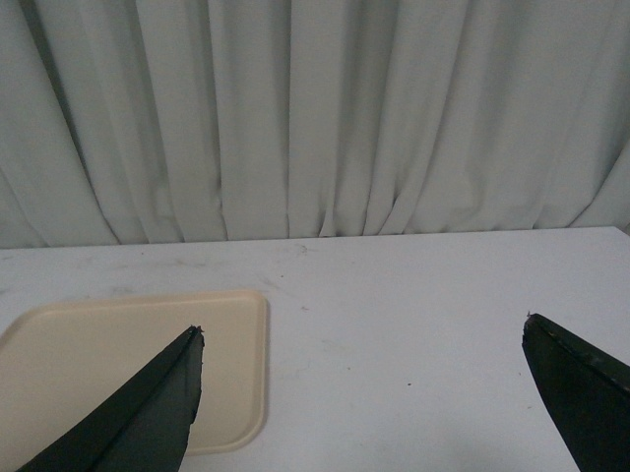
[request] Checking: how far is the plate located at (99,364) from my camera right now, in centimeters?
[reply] approx. 42.4 cm
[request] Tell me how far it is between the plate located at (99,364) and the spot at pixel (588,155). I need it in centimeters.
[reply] approx. 71.3 cm
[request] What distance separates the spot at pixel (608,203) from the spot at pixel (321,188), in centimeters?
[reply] approx. 47.7 cm
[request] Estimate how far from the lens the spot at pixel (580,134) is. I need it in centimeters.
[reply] approx. 56.0 cm
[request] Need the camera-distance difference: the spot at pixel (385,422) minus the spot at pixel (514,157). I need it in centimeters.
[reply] approx. -20.7 cm
